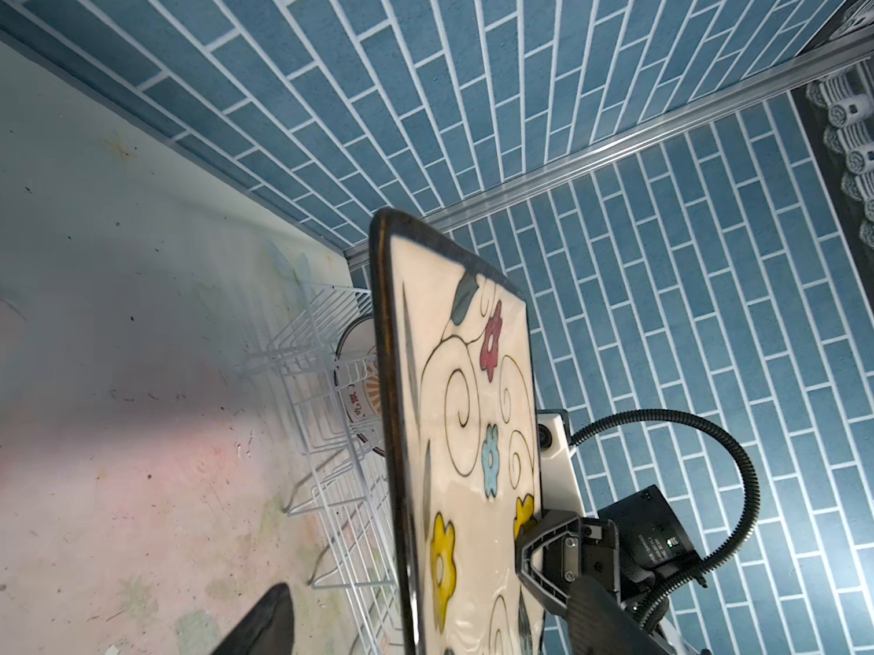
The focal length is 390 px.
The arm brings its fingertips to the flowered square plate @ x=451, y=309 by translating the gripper 0.008 m to the right, 0.046 m up and 0.064 m forward.
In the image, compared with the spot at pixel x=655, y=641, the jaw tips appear higher.
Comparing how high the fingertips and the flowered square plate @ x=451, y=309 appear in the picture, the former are lower.
